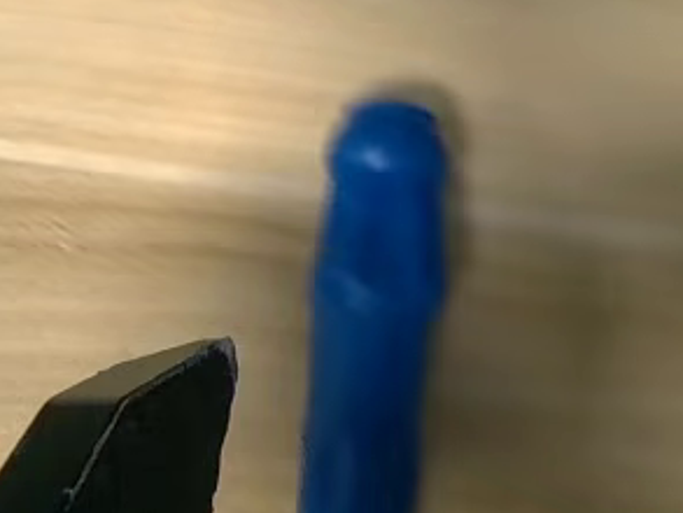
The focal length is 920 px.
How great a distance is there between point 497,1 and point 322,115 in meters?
0.04

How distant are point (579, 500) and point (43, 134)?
107 mm

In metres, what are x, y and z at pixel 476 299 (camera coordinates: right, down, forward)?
(0.023, 0.007, 0.156)

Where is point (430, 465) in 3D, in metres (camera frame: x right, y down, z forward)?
(0.014, 0.034, 0.148)

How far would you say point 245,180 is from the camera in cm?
15.7

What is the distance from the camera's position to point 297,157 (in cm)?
15.9

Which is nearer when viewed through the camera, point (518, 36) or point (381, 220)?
point (381, 220)

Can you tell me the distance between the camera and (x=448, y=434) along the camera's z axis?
0.15m

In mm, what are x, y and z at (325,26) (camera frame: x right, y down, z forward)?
(-2, -40, 165)

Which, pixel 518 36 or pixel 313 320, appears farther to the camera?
pixel 518 36

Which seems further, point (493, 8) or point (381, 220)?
point (493, 8)

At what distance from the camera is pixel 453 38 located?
167mm

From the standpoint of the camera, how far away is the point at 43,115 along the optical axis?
15.7 centimetres

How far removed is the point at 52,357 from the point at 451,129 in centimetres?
7.6

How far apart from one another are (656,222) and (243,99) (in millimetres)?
77

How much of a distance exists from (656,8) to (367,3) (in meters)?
0.06

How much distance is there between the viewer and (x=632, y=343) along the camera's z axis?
15.7 centimetres

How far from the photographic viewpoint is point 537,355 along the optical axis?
15.5cm

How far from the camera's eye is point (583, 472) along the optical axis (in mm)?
151

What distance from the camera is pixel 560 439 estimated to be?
0.500 ft

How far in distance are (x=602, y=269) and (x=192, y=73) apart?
0.08 metres
